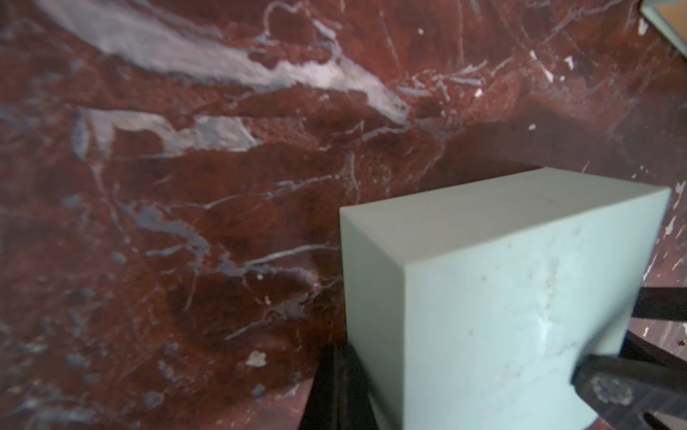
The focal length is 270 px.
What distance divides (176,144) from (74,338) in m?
0.052

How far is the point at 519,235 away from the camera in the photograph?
61mm

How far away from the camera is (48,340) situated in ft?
0.210

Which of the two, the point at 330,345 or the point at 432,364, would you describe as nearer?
the point at 432,364

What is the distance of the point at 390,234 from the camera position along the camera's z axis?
0.063m

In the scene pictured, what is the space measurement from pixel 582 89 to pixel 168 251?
0.155 metres

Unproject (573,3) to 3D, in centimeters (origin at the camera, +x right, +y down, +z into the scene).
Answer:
(8.0, -6.9, 9.4)

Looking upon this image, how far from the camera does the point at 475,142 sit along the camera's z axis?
9.5 cm

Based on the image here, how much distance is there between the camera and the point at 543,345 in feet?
0.256

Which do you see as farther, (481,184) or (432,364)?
(481,184)

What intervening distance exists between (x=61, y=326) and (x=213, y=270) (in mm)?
35

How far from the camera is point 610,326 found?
92 mm

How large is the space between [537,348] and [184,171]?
0.104 metres

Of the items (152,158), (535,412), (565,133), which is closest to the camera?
(152,158)

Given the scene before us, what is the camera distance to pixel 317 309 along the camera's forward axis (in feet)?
0.296

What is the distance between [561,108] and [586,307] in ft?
0.230

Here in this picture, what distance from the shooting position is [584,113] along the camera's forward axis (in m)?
0.112

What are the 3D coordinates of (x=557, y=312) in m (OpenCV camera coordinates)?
(0.059, 0.025, 0.076)

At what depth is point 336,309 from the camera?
0.305ft

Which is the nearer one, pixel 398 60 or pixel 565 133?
pixel 398 60

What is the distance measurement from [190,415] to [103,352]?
0.032 metres

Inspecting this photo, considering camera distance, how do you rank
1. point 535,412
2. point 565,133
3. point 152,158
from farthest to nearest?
point 565,133
point 535,412
point 152,158

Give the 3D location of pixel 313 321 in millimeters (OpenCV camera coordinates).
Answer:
(-10, 33, 91)
